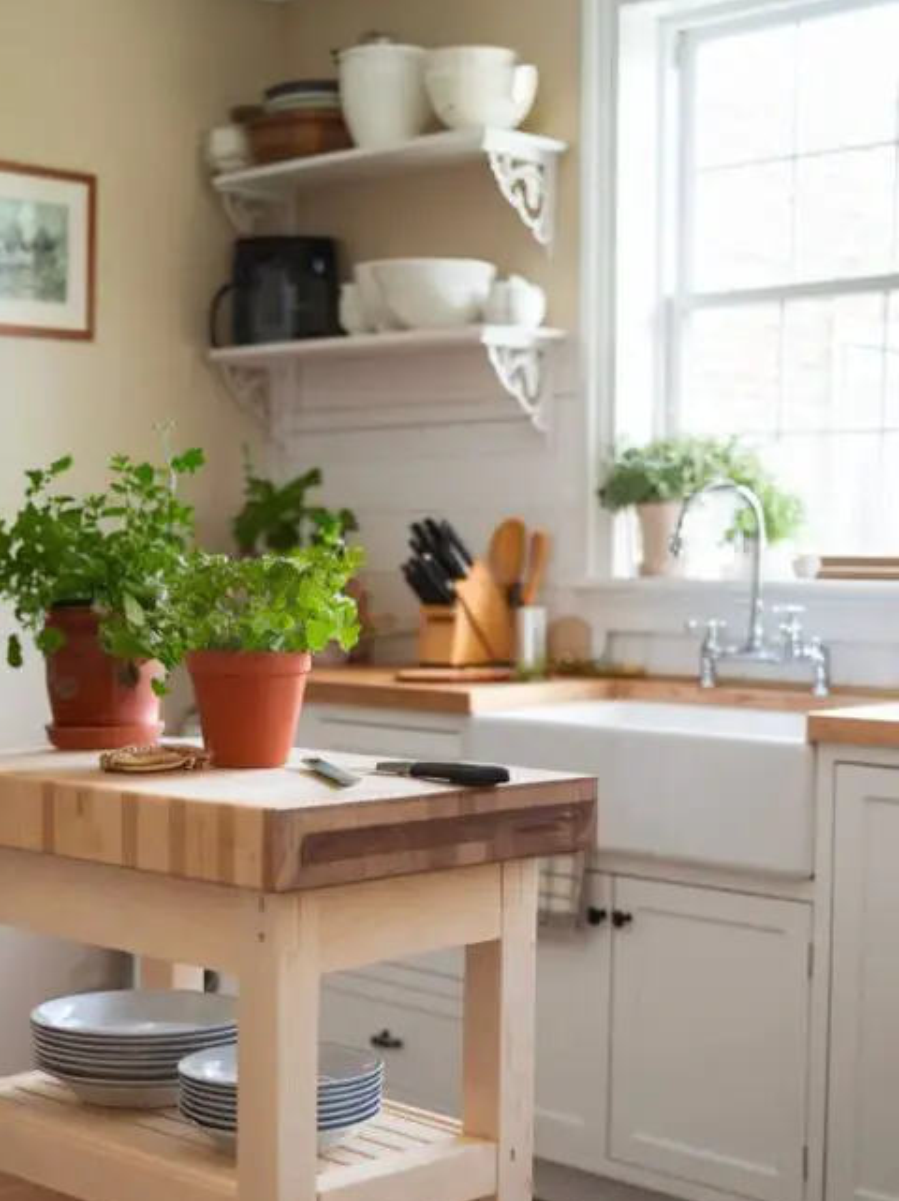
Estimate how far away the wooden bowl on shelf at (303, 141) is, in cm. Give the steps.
Edge pixels: (246, 140), (344, 122)
Real span ~ 22.6 cm
Apparent span = sqrt((344 - 246)**2 + (140 - 122)**2) = 100 px
Focal length ~ 2020 px
Distance = focal length * real span / apparent span = 2020 * 22.6 / 100 = 456.5 cm
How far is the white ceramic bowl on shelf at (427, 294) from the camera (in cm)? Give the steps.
Edge pixels: (358, 275), (497, 271)
Real span ~ 29.7 cm
Apparent span = sqrt((497 - 358)**2 + (275 - 271)**2) = 139 px
Distance = focal length * real span / apparent span = 2020 * 29.7 / 139 = 431.6 cm
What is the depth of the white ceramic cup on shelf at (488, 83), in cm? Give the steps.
Edge pixels: (424, 84), (538, 84)
Real span ~ 23.9 cm
Apparent span = 538 - 424 = 114 px
Distance = focal length * real span / apparent span = 2020 * 23.9 / 114 = 423.5 cm
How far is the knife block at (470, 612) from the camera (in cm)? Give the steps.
Edge pixels: (478, 561), (478, 666)
Real span ~ 22.6 cm
Apparent span = 666 - 561 = 105 px
Distance = focal length * real span / apparent span = 2020 * 22.6 / 105 = 434.8 cm
